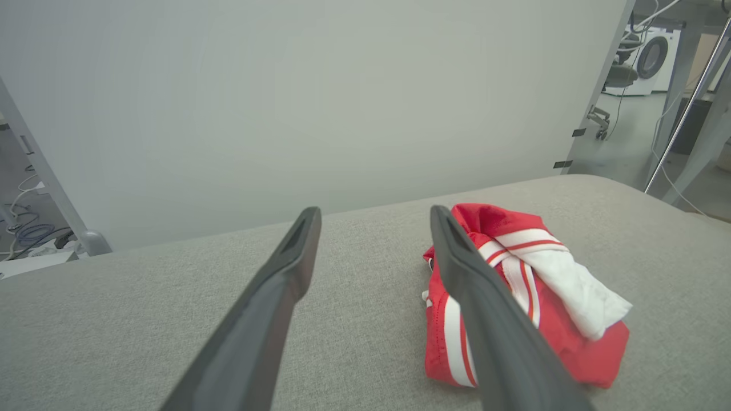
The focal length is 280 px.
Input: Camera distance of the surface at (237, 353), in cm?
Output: About 5.7 cm.
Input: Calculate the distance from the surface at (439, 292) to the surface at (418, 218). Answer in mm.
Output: About 196 mm.
